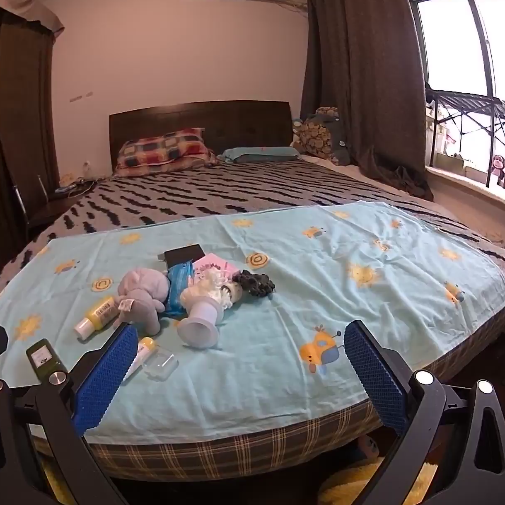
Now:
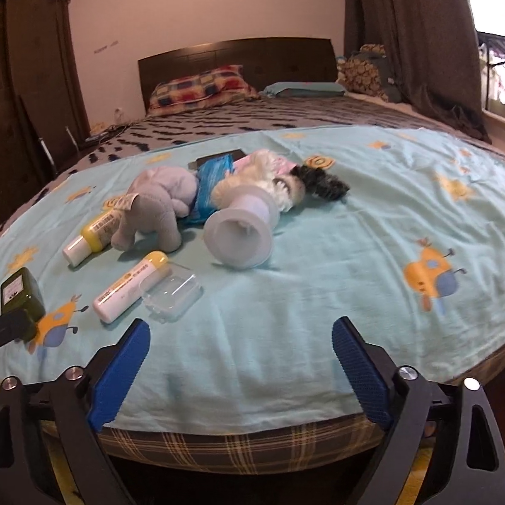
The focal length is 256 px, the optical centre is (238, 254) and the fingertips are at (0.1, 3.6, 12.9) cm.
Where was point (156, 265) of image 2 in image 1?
[148, 347]
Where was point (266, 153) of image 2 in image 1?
[215, 272]
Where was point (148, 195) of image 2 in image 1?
[139, 301]
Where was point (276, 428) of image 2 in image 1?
[224, 437]
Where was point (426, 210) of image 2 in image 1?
[328, 302]
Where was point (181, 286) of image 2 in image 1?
[166, 361]
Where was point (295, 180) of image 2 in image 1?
[235, 286]
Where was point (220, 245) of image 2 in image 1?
[186, 335]
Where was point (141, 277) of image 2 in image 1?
[141, 355]
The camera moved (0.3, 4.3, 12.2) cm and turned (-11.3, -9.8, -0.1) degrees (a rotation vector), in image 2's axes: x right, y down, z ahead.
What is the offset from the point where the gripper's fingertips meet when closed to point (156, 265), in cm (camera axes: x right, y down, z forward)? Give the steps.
In image 1: (148, 347)
Lens distortion: too large to triangulate
Estimated depth ≈ 17.7 cm
Right of the camera ≈ -5.9 cm
Down from the camera ≈ 0.8 cm
Offset = (right, down, depth) - fingertips = (-5.9, 0.8, 17.7) - (0.1, 3.6, 12.9) = (-6.0, -2.8, 4.8) cm
Between the fingers? no
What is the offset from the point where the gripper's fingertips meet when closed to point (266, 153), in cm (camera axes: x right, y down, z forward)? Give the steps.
In image 1: (215, 272)
Lens distortion: too large to triangulate
Estimated depth ≈ 20.7 cm
Right of the camera ≈ 2.4 cm
Down from the camera ≈ -8.6 cm
Offset = (right, down, depth) - fingertips = (2.4, -8.6, 20.7) - (0.1, 3.6, 12.9) = (2.3, -12.2, 7.8) cm
Between the fingers? no
